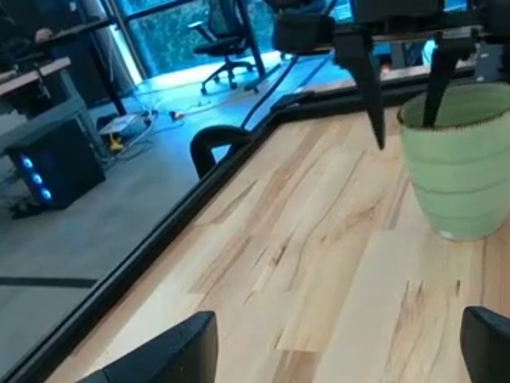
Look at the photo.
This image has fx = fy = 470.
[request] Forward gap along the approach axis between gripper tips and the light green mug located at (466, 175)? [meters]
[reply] 0.227
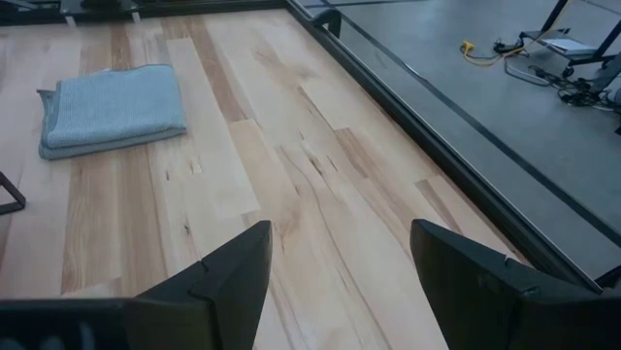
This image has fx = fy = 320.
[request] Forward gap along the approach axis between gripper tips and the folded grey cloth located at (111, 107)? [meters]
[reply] 0.298
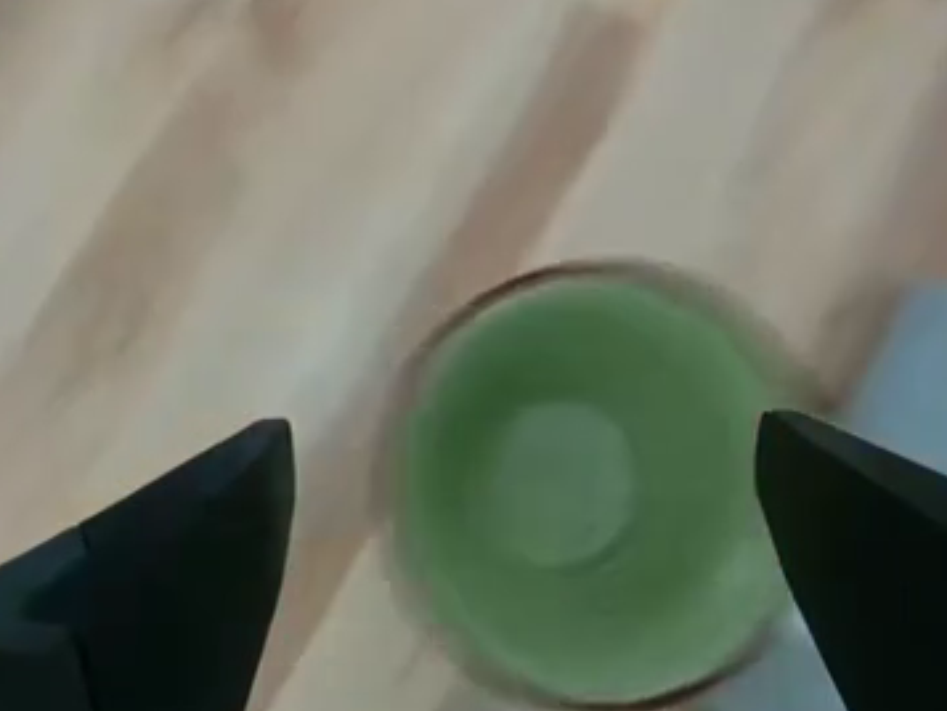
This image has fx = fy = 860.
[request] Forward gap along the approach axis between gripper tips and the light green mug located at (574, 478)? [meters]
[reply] 0.050
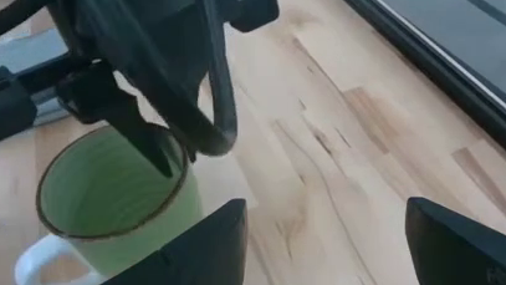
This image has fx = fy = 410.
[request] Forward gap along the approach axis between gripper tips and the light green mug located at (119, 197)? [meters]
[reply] 0.148
